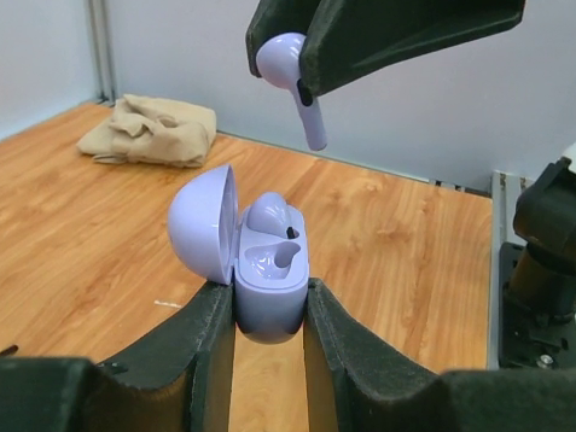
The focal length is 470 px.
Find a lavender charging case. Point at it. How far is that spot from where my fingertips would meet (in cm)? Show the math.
Where the fingertips would meet: pixel (269, 283), depth: about 14.9 cm
Lavender charging case: pixel (268, 268), depth: about 12.8 cm
Forward = object depth - fingertip depth = 12.8 - 14.9 = -2.1 cm
Right of the fingertips: about 0.0 cm
Down from the fingertips: about -0.7 cm
Straight-line distance = sqrt(forward^2 + right^2 + down^2) = sqrt((-2.1)^2 + 0.0^2 + (-0.7)^2) = 2.2 cm
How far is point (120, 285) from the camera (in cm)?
47.2
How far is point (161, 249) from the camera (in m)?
0.526
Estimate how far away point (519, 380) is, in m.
0.033
